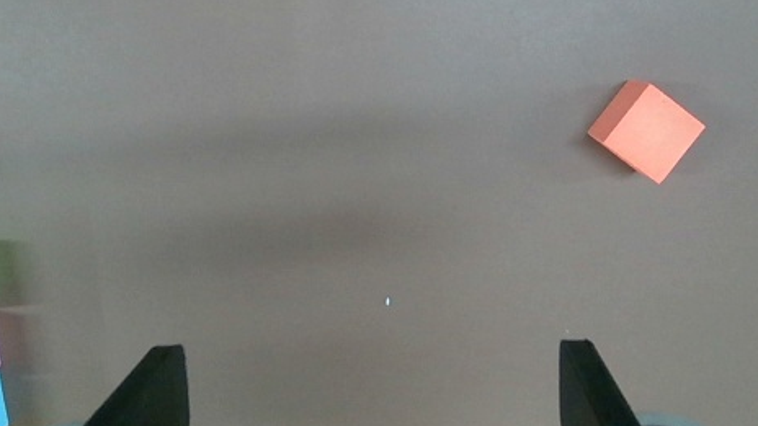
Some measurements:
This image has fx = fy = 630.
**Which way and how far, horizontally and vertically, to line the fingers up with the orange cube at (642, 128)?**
20 cm to the right / 1 cm up

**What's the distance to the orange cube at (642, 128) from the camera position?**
52 cm

